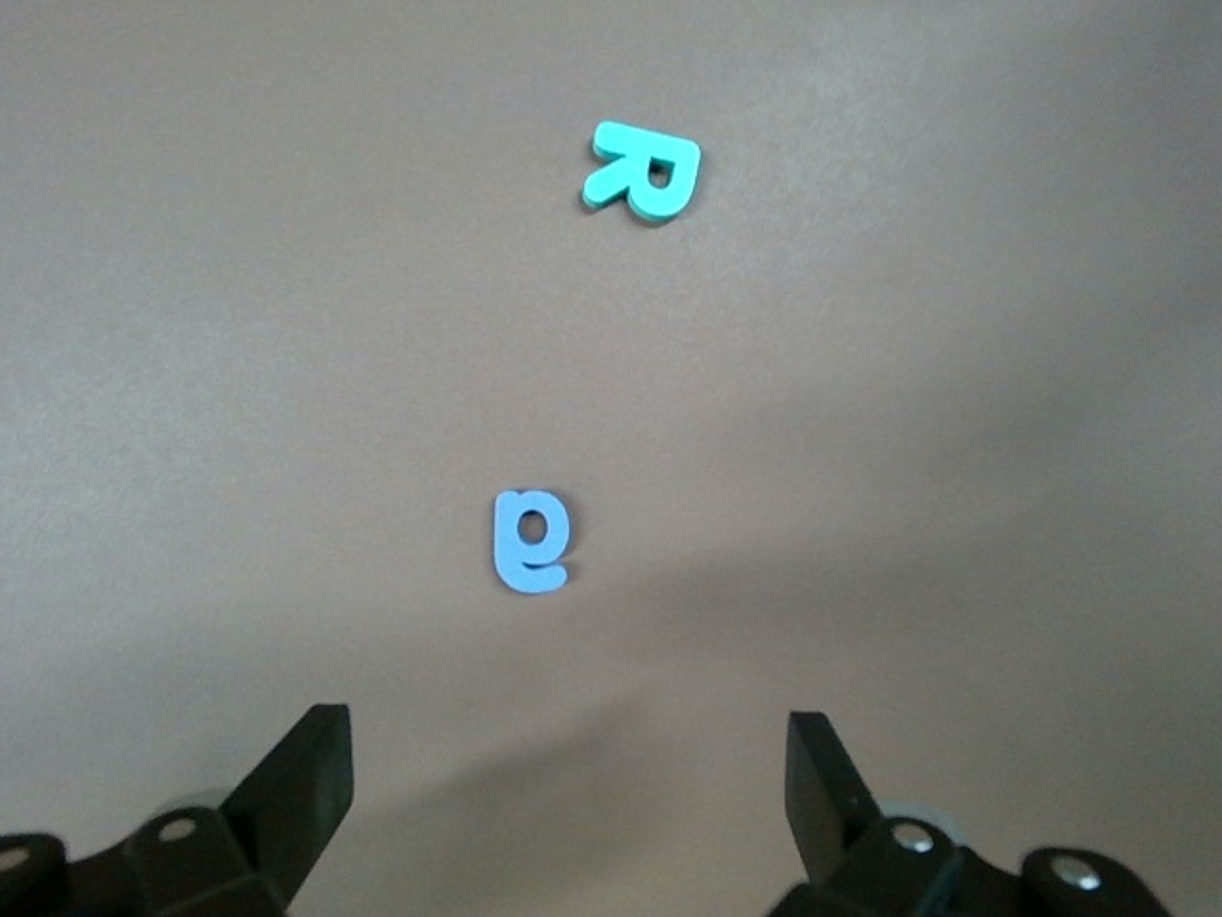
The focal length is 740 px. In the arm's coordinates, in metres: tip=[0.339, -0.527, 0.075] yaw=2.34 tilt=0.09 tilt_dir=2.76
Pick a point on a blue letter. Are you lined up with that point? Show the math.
Blue letter: at (527, 568)
Spot straight below the gripper: (565, 641)
Gap right in the picture ≈ -0.012 m
Gap up in the picture ≈ 0.027 m
Picture right, in the arm's axes = (cos(yaw), sin(yaw)) = (cos(2.34), sin(2.34)) = (-0.696, 0.718)
Picture up, in the arm's axes = (-sin(yaw), cos(yaw)) = (-0.718, -0.696)
Move = gap right × picture right + gap up × picture up = -0.012 × (-0.696, 0.718) + 0.027 × (-0.718, -0.696) = (-0.011, -0.027) m
Goal = tip + move = (0.339, -0.527) + (-0.011, -0.027) = (0.328, -0.554) m
Distance to move = √((-0.011)² + (-0.027)²) = 0.029 m
Lined up (within 0.02 m)? 0.029 ≥ 0.02, so no
